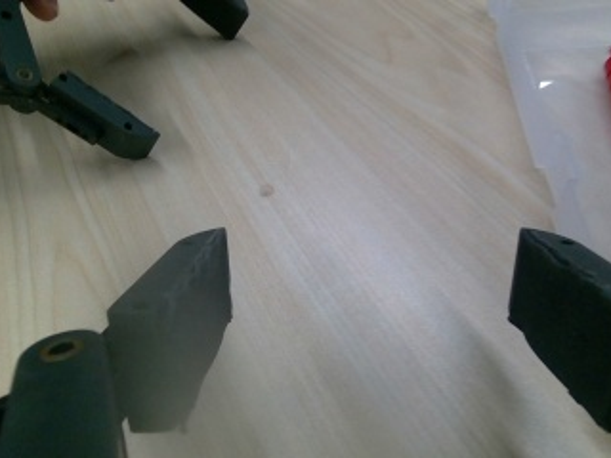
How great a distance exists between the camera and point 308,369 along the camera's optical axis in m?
0.12

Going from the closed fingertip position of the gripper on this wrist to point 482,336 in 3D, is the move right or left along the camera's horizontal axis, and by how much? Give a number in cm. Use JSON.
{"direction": "right", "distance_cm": 3.6}

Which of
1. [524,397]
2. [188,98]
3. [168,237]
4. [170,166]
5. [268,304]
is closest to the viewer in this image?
[524,397]

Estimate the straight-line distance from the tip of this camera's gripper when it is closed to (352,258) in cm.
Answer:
3.1

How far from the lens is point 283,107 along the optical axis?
0.631 ft

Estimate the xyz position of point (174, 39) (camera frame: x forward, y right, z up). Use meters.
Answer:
(0.241, -0.074, 0.108)

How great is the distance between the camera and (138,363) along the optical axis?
0.07m

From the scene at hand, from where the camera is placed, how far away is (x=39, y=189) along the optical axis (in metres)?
0.18

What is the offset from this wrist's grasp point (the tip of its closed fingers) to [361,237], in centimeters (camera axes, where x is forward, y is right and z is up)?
(3.4, 0.3, 0.5)

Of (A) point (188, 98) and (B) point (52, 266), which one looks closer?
(B) point (52, 266)

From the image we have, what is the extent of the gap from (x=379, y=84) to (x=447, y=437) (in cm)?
14.9

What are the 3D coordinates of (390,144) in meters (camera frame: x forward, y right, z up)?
(0.169, 0.035, 0.035)

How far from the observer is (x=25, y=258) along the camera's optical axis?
0.17 meters

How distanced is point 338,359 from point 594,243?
0.303 ft

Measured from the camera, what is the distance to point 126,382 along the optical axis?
2.73 inches

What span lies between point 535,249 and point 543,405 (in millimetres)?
51

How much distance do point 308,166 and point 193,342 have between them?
0.340 feet

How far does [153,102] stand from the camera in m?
0.21

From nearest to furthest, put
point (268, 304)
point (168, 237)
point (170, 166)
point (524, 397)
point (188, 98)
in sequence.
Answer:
point (524, 397) < point (268, 304) < point (168, 237) < point (170, 166) < point (188, 98)

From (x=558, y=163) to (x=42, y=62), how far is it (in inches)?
10.68

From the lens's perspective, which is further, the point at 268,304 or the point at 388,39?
the point at 388,39

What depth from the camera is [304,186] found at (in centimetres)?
16.4

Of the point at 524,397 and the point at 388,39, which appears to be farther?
the point at 388,39

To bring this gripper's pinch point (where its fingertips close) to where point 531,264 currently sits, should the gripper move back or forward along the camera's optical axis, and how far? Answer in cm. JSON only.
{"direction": "back", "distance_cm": 2.5}

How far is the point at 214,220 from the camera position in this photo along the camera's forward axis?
0.16m

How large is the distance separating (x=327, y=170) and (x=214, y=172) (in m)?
0.05

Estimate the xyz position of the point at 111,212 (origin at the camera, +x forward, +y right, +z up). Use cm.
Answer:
(17.1, -7.7, 0.6)
